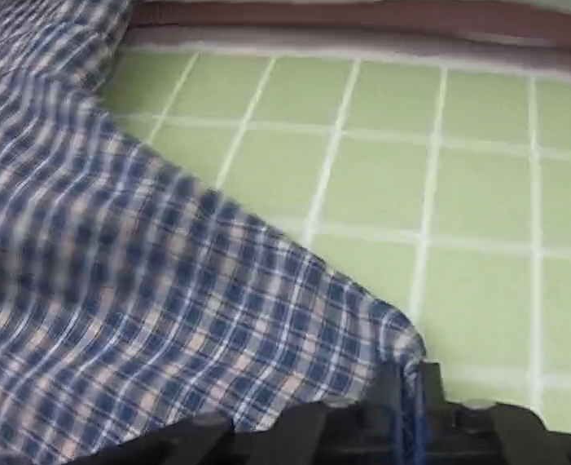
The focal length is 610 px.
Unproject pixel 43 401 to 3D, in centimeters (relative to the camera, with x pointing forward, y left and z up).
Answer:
(17.3, 7.6, -5.1)

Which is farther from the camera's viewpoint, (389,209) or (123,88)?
(123,88)

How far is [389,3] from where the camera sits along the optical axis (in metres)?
0.252

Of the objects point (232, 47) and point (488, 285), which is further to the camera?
point (232, 47)

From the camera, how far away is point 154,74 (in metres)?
0.270

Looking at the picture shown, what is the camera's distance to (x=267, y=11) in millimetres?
266

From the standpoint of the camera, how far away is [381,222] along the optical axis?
8.02 inches

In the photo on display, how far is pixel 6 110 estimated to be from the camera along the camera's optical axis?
22.2 centimetres

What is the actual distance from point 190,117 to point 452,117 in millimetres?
107

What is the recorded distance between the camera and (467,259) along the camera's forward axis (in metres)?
0.189

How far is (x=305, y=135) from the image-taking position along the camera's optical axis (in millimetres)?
233

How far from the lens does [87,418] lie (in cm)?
16.9

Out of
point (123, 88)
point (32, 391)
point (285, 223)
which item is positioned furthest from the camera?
point (123, 88)

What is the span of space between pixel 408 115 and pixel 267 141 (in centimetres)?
5.6

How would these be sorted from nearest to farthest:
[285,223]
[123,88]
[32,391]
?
[32,391] → [285,223] → [123,88]

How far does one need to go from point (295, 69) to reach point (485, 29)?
85 millimetres

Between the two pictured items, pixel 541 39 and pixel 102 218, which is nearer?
pixel 102 218

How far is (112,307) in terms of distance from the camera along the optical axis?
0.190m

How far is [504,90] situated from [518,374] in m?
0.124

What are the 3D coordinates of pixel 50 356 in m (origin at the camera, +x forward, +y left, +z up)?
(0.182, 0.076, -0.038)

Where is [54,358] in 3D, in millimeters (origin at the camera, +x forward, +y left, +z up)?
(182, 75, -39)

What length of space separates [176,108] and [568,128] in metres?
0.161

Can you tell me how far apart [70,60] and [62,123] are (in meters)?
0.038
